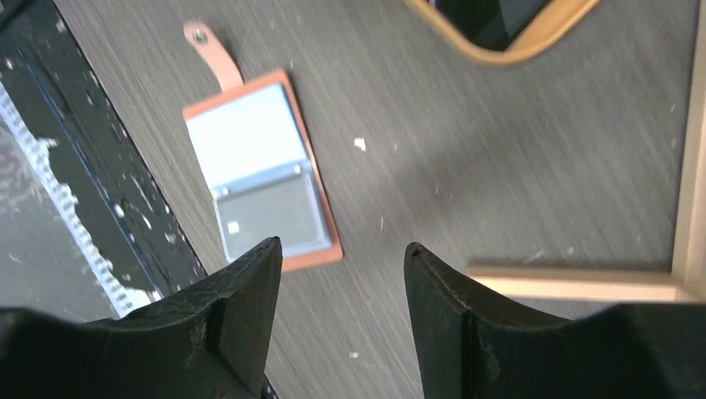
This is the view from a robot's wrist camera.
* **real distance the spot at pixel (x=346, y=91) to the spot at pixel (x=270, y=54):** 7 cm
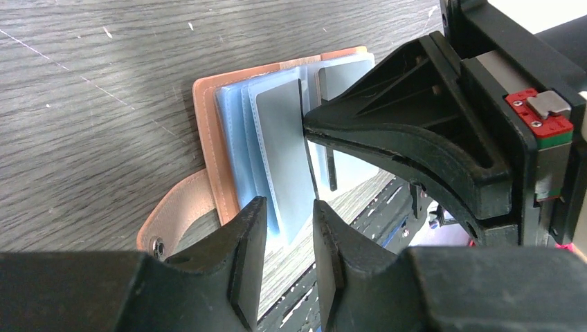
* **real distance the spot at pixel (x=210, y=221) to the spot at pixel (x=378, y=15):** 22 cm
